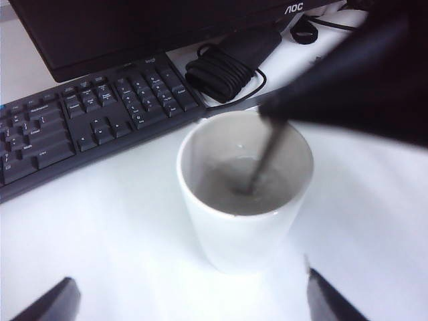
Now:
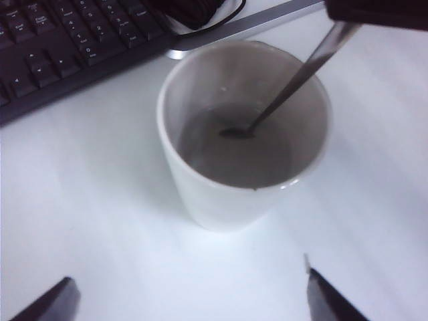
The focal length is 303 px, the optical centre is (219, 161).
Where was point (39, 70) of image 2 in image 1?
[100, 132]
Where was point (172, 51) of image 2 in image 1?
[202, 119]
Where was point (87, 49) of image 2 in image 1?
[138, 117]
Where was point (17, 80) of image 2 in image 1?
[82, 138]
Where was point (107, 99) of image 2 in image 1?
[148, 155]
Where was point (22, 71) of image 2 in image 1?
[87, 132]
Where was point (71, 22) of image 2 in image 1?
[128, 98]
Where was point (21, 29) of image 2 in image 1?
[91, 102]
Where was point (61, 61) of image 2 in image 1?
[117, 126]
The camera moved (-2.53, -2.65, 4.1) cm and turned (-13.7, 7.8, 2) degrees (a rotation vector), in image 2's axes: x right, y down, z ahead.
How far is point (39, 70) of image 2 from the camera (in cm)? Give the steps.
In image 1: (100, 132)
Lens distortion: small
Corrected for the turn = (100, 132) rotated by (13.7, -7.8, -2) degrees = (39, 56)
Parallax in y = 56 − 70 = -14 px
Pixels from centre = 56 − 161 = -105 px
Depth = (focal length × move down − pixels from centre × move ahead) ÷ parallax = (303 × (-2.65) − (-105) × 4.1) ÷ (-14) = (-802.95 − (-430.5)) ÷ (-14) = -372.45 ÷ (-14) = 26.6 cm
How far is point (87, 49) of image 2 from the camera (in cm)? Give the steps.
In image 1: (138, 117)
Lens distortion: small
Corrected for the turn = (138, 117) rotated by (13.7, -7.8, -2) degrees = (81, 38)
Parallax in y = 38 − 49 = -11 px
Pixels from centre = 38 − 161 = -123 px
Depth = (focal length × move down − pixels from centre × move ahead) ÷ parallax = (303 × (-2.65) − (-123) × 4.1) ÷ (-11) = (-802.95 − (-504.3)) ÷ (-11) = -298.65 ÷ (-11) = 27.1 cm
